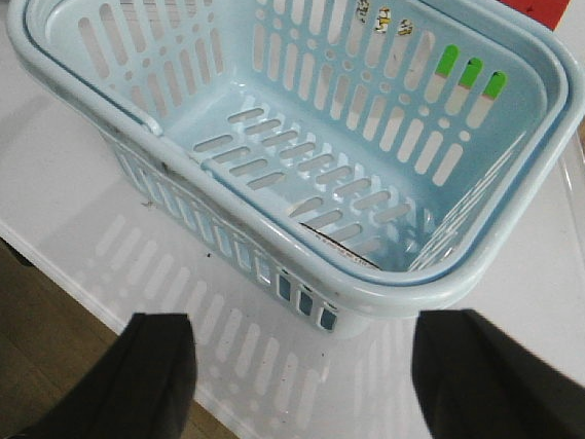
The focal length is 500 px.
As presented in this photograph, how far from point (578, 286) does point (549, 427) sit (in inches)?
16.80

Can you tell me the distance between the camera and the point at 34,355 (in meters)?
1.14

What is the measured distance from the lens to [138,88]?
1.371 ft

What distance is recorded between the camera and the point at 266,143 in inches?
19.26

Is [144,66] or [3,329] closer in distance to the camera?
[144,66]

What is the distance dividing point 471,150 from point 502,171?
0.396 ft

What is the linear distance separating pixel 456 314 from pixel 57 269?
38.7 centimetres

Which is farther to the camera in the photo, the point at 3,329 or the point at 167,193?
the point at 3,329

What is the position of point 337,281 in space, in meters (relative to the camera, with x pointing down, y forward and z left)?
(0.028, 0.230, -0.021)

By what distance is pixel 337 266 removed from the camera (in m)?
0.23

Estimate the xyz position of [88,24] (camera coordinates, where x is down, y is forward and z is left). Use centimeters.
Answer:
(-13.8, 35.9, 14.4)

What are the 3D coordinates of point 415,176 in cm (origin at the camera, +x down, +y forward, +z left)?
(-3.9, 46.1, -11.2)

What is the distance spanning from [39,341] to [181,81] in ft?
3.04

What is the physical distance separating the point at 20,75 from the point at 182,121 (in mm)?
180

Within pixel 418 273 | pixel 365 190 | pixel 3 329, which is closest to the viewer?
pixel 418 273

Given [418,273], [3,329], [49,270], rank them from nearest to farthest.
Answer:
[418,273] → [49,270] → [3,329]

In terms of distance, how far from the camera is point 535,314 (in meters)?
0.43

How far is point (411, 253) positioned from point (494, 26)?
0.19 metres

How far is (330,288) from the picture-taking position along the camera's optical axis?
233 mm

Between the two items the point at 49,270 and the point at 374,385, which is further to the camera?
the point at 49,270

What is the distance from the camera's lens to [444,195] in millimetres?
447

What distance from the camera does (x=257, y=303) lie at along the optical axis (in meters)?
0.42

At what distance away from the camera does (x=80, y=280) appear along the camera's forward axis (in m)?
0.42
